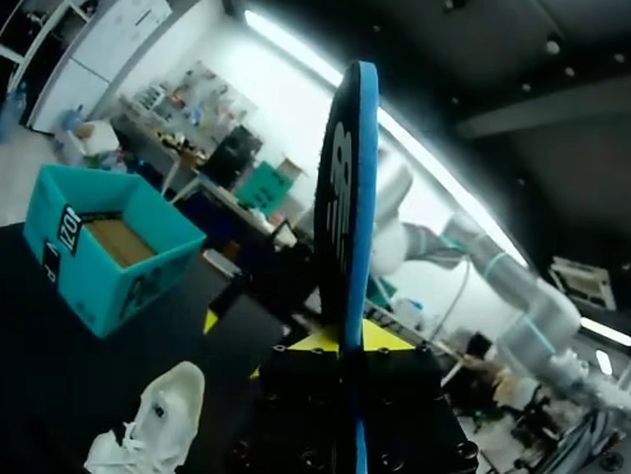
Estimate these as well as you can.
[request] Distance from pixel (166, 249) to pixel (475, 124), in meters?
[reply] Around 3.05 metres.
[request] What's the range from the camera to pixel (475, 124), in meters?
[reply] About 2.41 metres from the camera.
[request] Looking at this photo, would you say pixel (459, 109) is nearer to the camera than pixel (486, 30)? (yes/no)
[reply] no
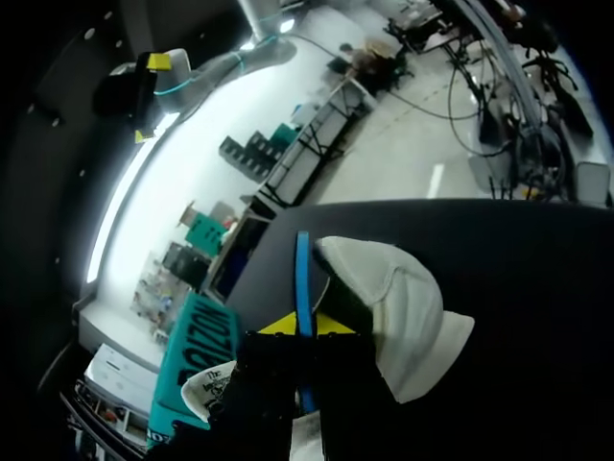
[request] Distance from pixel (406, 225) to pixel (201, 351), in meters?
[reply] Around 0.40 metres.
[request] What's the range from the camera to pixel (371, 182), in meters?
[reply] About 1.85 metres from the camera.
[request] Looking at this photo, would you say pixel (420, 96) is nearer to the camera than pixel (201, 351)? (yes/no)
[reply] no
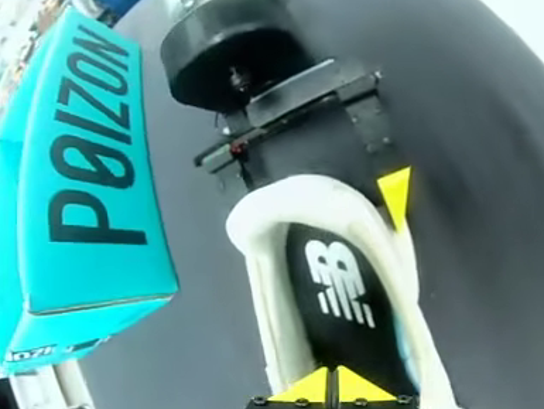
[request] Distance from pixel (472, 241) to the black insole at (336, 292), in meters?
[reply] Around 0.10 metres.
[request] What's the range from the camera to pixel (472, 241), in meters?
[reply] About 0.17 metres from the camera.
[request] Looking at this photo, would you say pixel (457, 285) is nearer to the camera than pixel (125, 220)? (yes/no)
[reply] yes
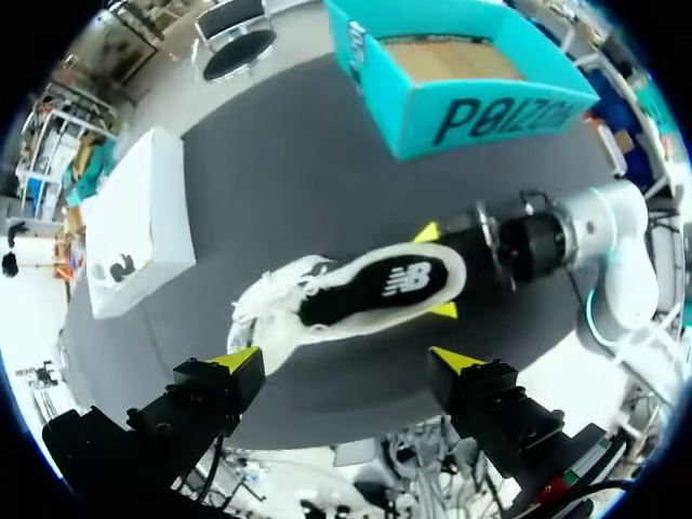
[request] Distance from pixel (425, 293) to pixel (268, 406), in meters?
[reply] Around 0.32 metres.
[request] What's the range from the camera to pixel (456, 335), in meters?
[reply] About 0.29 metres from the camera.
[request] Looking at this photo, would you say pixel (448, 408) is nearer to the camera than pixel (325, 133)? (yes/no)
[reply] yes
